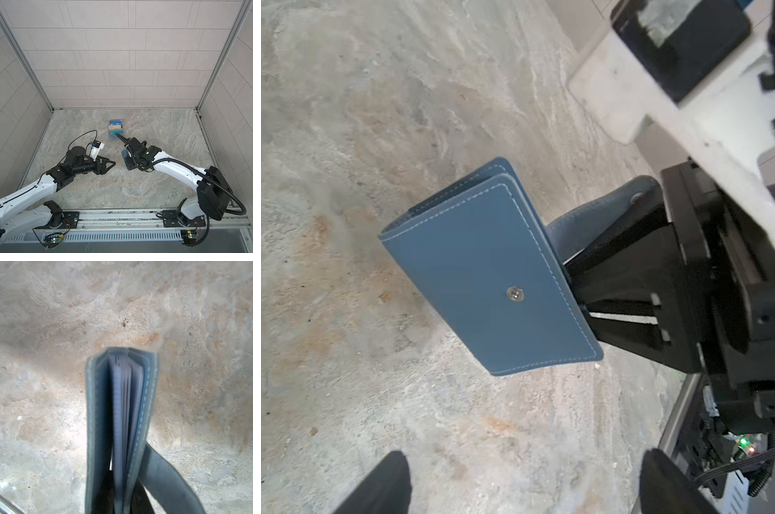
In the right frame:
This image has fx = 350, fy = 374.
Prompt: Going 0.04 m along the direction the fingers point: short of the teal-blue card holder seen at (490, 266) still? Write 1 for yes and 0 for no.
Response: 1

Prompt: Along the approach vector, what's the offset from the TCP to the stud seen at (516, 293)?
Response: ~8.8 cm

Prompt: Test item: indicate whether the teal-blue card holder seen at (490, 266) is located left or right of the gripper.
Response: Left

